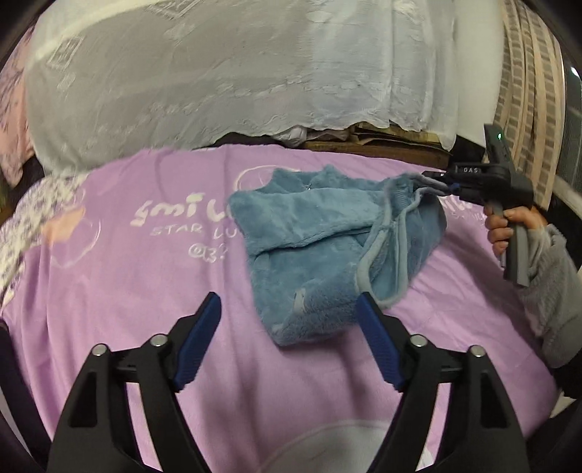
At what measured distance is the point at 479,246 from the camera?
1.097 feet

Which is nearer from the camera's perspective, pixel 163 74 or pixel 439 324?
pixel 439 324

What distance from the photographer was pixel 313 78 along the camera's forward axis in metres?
0.577

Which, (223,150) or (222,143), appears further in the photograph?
(222,143)

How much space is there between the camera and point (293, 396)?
0.522ft

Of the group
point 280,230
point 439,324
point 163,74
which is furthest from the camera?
point 163,74

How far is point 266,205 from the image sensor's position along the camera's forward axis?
1.135 feet

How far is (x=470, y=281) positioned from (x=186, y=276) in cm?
41.5

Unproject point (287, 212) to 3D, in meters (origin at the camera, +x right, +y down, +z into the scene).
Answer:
(-0.002, -0.041, 0.344)

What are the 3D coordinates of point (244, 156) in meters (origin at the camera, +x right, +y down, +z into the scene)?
(-0.116, -0.215, 0.552)

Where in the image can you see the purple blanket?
[127,291]

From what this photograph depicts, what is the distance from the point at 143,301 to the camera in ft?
0.686

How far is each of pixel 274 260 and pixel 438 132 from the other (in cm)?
96.1

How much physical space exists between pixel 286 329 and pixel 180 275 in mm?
152

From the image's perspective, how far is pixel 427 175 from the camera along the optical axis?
28.5cm

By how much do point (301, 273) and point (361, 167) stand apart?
1.260ft

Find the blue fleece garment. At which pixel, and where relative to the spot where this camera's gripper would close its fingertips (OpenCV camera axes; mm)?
(313, 240), offset (34, -33, 172)

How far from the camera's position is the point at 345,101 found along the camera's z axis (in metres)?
0.624

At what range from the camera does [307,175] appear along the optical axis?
47.1 centimetres
